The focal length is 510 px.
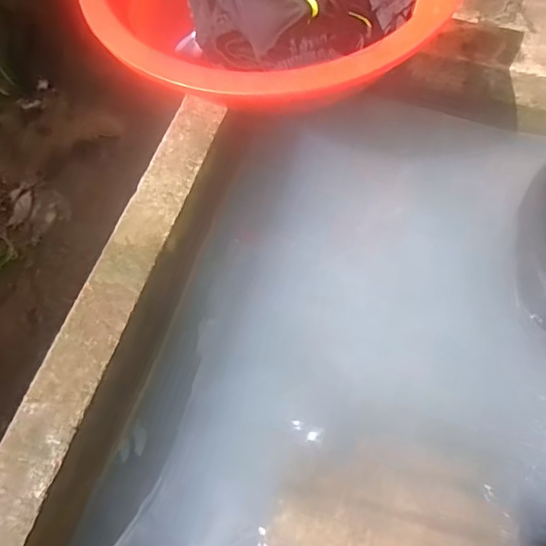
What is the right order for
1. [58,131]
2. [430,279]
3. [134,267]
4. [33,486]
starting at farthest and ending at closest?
[58,131], [430,279], [134,267], [33,486]

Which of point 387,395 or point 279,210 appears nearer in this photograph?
point 387,395

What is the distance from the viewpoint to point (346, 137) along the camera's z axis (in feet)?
2.381

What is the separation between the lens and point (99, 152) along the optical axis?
1558 millimetres

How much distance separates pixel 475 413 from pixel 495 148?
39.0 centimetres

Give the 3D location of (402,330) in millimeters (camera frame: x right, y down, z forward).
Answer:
(165, 72, 636)

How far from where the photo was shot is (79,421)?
53.9 centimetres

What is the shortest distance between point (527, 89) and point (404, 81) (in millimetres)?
169

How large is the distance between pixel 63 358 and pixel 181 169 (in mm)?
249

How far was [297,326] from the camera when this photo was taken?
0.648 meters

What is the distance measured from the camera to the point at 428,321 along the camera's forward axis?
2.088 ft

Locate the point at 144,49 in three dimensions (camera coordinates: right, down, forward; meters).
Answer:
(-0.150, -0.264, 0.594)

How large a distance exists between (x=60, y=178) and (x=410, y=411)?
1311 millimetres

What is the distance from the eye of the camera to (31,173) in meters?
1.562

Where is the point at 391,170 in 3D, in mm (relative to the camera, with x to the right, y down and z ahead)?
(171, -147, 704)

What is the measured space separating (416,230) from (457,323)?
0.136 meters

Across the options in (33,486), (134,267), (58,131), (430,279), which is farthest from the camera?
(58,131)

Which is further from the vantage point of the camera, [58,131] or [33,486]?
[58,131]

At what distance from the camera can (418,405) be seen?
0.603 meters

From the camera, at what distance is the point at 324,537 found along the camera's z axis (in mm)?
556

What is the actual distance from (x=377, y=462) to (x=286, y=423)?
0.113 meters

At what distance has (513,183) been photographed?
0.687 metres

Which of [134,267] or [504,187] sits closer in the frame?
[134,267]
